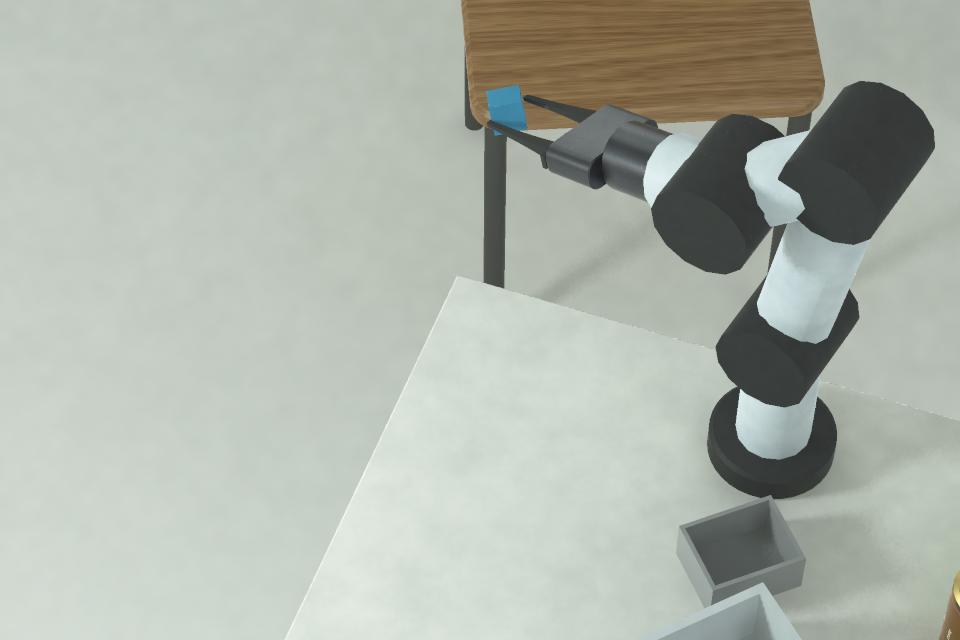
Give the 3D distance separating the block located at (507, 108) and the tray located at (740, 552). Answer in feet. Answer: 1.6
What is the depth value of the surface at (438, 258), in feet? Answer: 12.6
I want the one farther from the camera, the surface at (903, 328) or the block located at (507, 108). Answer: surface at (903, 328)
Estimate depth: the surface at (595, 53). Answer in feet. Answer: 11.3
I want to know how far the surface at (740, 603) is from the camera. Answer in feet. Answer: 8.6
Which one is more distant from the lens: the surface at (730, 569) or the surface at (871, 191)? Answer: surface at (730, 569)
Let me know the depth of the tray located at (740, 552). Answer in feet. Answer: 9.0
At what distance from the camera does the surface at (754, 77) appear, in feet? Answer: 11.2
